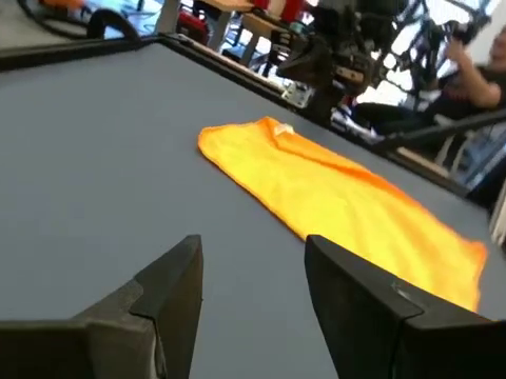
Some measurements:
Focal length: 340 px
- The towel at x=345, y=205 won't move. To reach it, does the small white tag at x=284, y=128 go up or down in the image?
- down
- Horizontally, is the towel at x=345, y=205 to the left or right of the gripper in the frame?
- right
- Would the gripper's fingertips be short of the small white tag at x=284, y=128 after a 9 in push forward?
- yes
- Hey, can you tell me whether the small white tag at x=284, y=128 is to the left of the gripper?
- no
